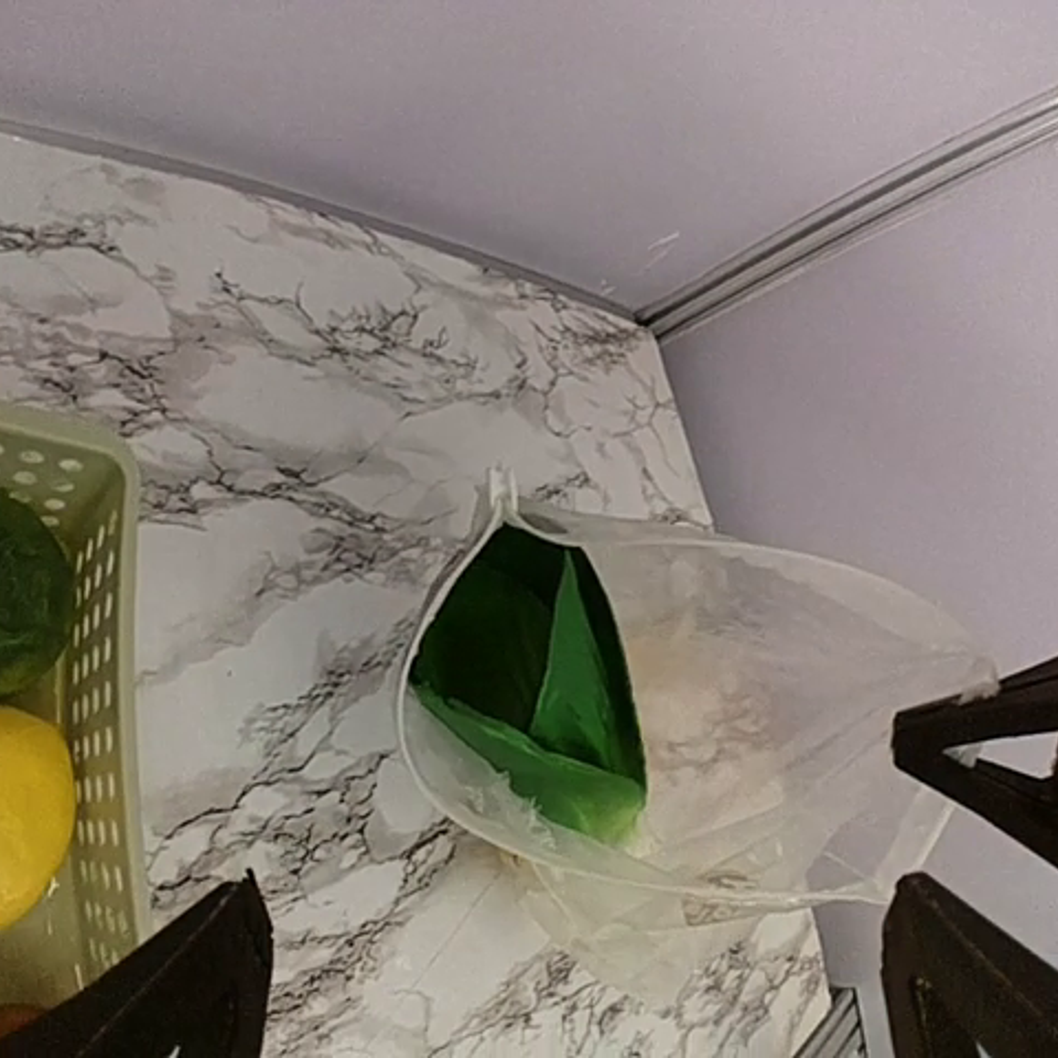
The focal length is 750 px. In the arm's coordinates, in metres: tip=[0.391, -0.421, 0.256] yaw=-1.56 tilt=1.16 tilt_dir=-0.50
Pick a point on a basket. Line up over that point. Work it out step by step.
Basket: pixel (76, 924)
Spot straight below the gripper: (120, 883)
Error right in the picture ≈ -0.018 m
Error up in the picture ≈ -0.020 m
Picture right, in the arm's axes = (cos(yaw), sin(yaw)) = (cos(-1.56), sin(-1.56)) = (0.011, -1.000)
Picture up, in the arm's axes = (-sin(yaw), cos(yaw)) = (1.000, 0.011)
Move = error right × picture right + error up × picture up = -0.018 × (0.011, -1.000) + (-0.020) × (1.000, 0.011) = (-0.020, 0.018) m
Target = tip + move = (0.391, -0.421) + (-0.020, 0.018) = (0.371, -0.403) m
Length of the move = √((-0.020)² + 0.018²) = 0.027 m
Lined up already (within 0.02 m)? 0.027 ≥ 0.02, so no
